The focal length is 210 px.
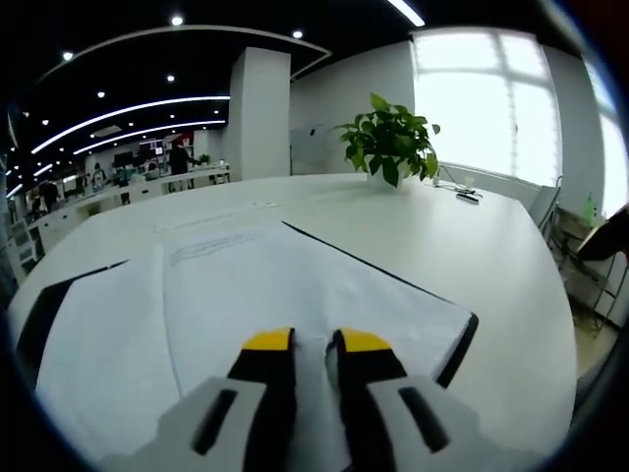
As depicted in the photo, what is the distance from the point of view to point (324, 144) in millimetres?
3015

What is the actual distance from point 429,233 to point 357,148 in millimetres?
499

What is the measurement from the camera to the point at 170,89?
112.42 inches

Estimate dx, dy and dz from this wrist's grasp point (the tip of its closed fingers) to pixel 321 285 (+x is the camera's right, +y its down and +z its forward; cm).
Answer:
(0.1, -1.9, 4.7)

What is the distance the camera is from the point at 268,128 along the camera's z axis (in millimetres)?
2513

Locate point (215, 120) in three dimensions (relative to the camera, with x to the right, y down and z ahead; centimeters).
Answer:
(-323.4, -369.3, 531.0)

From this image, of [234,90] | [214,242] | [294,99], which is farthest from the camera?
[294,99]

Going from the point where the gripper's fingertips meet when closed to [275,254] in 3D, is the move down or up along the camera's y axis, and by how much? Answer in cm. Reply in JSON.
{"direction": "up", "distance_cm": 3.9}

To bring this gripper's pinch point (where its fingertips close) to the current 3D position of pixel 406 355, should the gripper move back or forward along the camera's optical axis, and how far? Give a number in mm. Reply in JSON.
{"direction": "back", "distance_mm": 20}

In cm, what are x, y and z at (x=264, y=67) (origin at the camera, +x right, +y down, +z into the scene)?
(-72.1, -234.1, 210.3)

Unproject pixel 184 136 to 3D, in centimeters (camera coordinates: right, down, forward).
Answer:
(-441.1, -331.7, 527.1)

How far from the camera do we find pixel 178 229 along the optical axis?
12.70 inches

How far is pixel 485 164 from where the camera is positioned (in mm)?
1491

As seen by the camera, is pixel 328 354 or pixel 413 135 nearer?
pixel 328 354

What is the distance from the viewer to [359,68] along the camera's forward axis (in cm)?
227.5

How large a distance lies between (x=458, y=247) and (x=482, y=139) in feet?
6.987

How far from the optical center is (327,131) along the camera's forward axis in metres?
2.903

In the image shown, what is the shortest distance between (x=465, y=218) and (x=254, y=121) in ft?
8.892

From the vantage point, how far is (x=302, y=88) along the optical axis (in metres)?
3.284

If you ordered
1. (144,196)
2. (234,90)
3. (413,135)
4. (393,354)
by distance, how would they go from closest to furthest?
(393,354)
(413,135)
(144,196)
(234,90)

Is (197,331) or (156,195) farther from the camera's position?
(156,195)

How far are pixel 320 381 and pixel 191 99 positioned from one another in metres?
5.510

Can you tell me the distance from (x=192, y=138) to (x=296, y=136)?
4.565 m

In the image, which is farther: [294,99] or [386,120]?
[294,99]

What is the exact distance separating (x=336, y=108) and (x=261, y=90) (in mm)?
1183

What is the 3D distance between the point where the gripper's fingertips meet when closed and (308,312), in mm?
23

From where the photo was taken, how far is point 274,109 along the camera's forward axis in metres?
2.457
